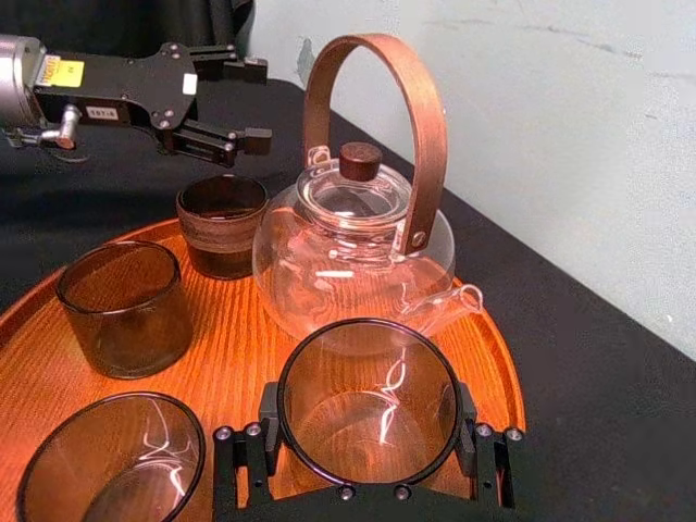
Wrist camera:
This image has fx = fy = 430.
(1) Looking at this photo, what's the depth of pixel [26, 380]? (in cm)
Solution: 25.6 cm
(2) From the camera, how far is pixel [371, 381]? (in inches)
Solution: 8.0 in
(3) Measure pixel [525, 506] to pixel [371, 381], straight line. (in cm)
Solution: 8.6 cm
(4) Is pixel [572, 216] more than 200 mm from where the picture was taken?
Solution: yep
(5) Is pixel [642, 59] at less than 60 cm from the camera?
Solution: yep
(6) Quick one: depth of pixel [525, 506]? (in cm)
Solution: 13.3 cm
